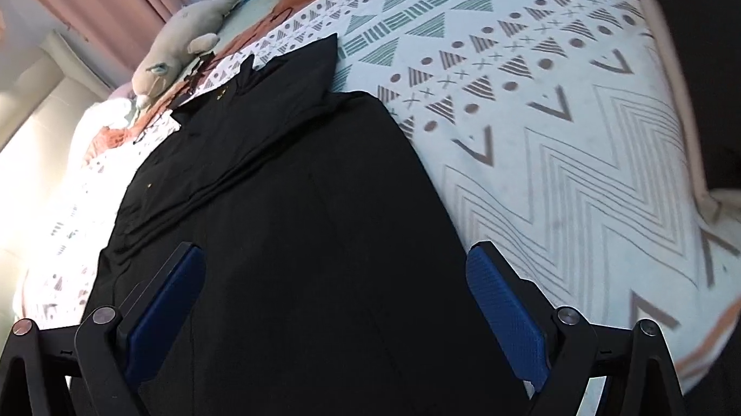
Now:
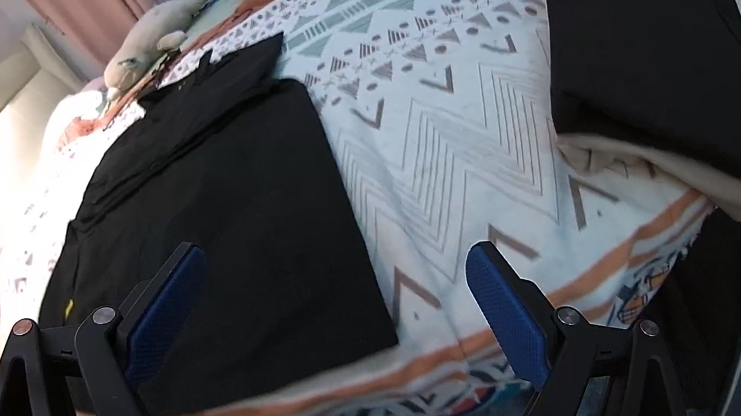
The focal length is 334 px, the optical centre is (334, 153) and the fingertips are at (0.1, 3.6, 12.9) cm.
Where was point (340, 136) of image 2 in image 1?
[446, 175]
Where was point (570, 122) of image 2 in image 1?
[721, 176]
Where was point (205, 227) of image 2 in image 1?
[275, 282]
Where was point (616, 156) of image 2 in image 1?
[740, 206]
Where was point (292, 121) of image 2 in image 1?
[376, 150]
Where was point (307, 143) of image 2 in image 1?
[406, 184]
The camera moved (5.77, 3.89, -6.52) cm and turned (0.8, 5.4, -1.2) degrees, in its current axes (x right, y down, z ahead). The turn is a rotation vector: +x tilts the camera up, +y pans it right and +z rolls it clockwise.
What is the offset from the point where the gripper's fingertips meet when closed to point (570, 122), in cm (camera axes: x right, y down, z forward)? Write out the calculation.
Same point in image 1: (721, 176)
Lens distortion: too large to triangulate
Depth ≈ 17.3 cm
Right of the camera ≈ 15.1 cm
Down from the camera ≈ -1.9 cm
From the fingertips = (right, down, depth) − fingertips = (15.1, -1.9, 17.3) − (0.1, 3.6, 12.9) = (15.0, -5.5, 4.4) cm
Between the fingers? no
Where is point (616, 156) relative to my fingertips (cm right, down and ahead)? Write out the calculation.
Same point in image 1: (740, 206)
Lens distortion: too large to triangulate
Depth ≈ 17.1 cm
Right of the camera ≈ 19.7 cm
Down from the camera ≈ 0.3 cm
From the fingertips = (right, down, depth) − fingertips = (19.7, 0.3, 17.1) − (0.1, 3.6, 12.9) = (19.6, -3.3, 4.2) cm
Between the fingers? no
